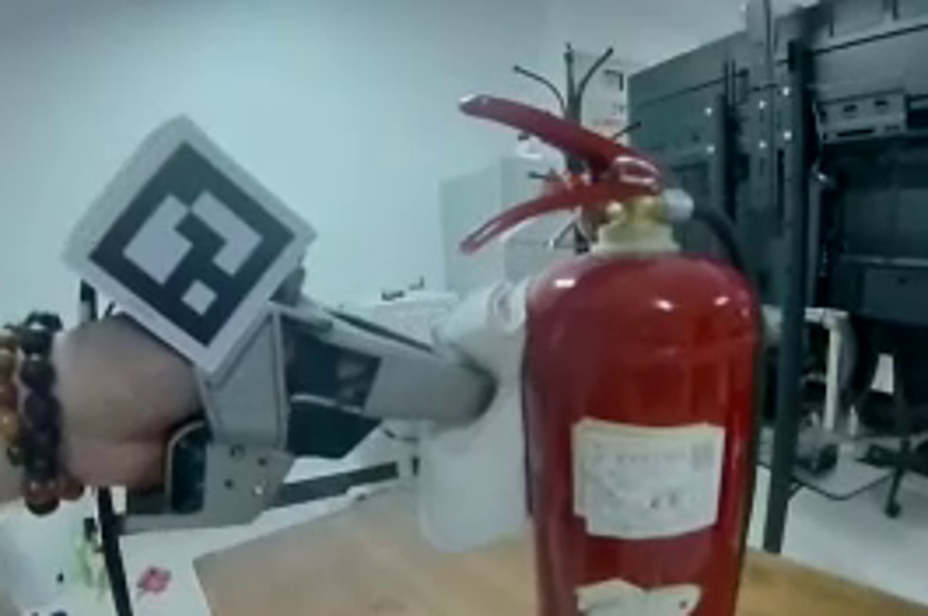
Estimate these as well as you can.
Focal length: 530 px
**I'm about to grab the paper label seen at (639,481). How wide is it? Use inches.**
2.8 inches.

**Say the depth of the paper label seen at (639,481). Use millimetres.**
244 millimetres.

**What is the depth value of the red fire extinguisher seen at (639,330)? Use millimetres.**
229 millimetres.

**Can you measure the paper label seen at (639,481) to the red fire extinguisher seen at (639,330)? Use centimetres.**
7.1 centimetres.

